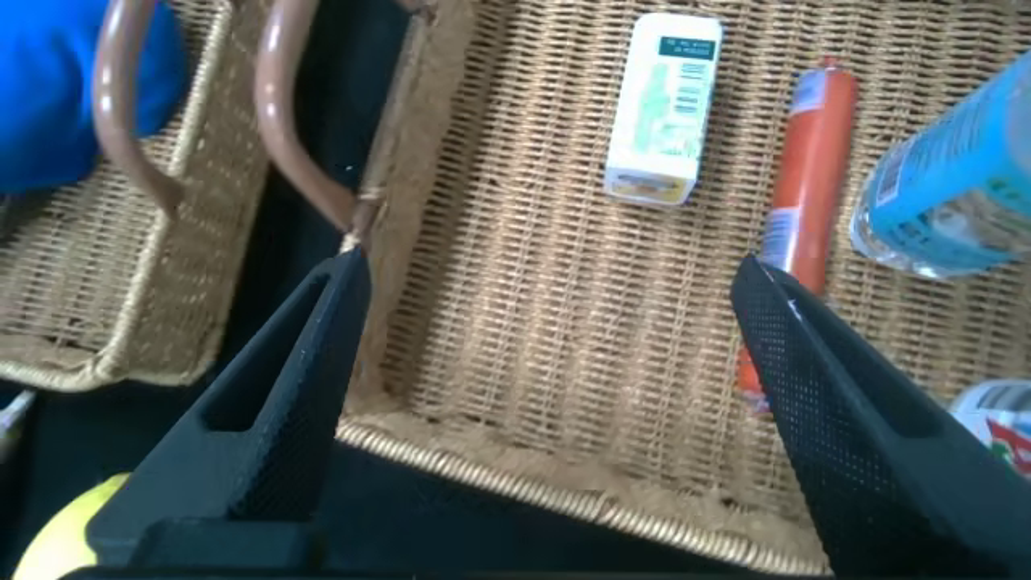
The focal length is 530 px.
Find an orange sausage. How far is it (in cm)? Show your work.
Pixel: (817, 139)
Endpoints: (780, 168), (843, 180)
Size in the image = √((843 - 780)² + (180 - 168)²) = 64 px
Actual size ≈ 3.1 cm
Depth = focal length × actual size / size in the image = 530 × 3.1 / 64 = 25.7 cm
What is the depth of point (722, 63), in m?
0.287
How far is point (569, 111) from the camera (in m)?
0.295
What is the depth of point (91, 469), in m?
0.302
